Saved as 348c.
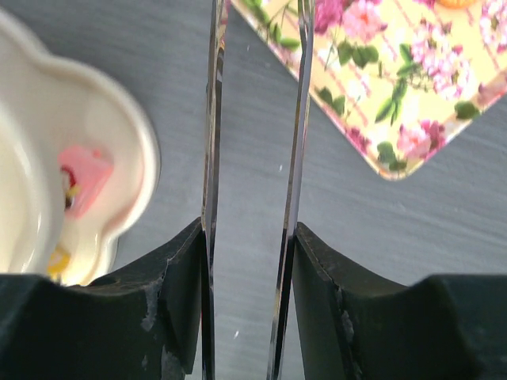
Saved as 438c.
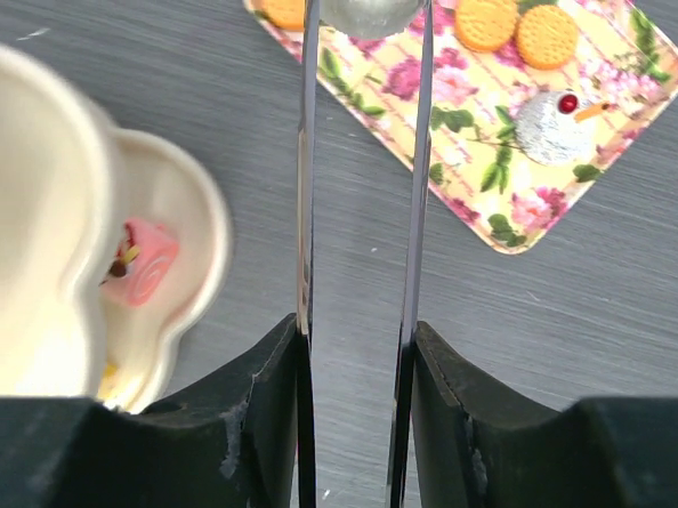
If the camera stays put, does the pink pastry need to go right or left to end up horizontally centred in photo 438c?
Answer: Right
